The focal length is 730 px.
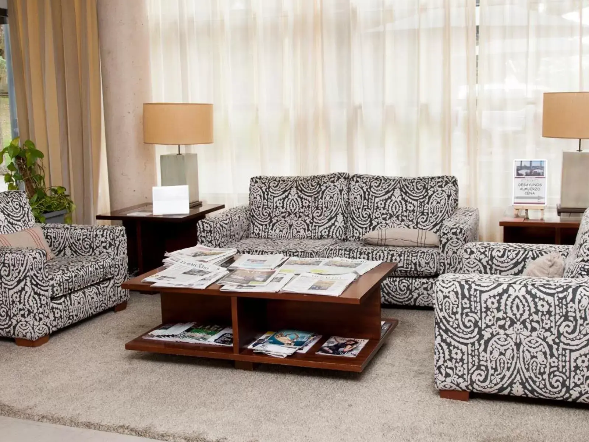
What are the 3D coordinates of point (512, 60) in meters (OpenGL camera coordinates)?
(1.60, 1.18, -5.38)

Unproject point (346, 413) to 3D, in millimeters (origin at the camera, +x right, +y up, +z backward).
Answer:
(221, -822, -3169)

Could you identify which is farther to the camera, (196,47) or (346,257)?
(196,47)

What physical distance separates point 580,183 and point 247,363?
2529 millimetres

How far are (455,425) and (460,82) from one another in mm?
3183

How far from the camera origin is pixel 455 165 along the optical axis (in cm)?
563

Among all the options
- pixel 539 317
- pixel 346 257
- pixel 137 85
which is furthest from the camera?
pixel 137 85

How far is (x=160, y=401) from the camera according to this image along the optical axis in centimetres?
334

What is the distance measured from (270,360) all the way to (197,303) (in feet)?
2.19

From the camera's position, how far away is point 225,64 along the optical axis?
6020 mm

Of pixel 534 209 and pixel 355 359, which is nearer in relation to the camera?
pixel 355 359

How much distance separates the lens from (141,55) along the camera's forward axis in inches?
235

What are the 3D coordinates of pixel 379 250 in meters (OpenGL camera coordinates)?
(0.53, -0.18, -4.64)

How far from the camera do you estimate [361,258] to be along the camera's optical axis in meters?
4.63

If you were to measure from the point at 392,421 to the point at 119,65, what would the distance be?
13.0 ft

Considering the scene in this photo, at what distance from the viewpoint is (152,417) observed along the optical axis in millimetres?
3164

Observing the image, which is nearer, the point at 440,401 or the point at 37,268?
the point at 440,401

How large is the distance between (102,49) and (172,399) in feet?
11.7

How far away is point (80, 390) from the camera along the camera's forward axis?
350 cm

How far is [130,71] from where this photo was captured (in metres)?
5.90

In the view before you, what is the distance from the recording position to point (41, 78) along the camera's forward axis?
21.0 feet

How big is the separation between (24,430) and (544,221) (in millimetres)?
3174

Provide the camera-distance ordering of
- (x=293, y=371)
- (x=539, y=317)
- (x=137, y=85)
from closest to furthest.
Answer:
(x=539, y=317) → (x=293, y=371) → (x=137, y=85)
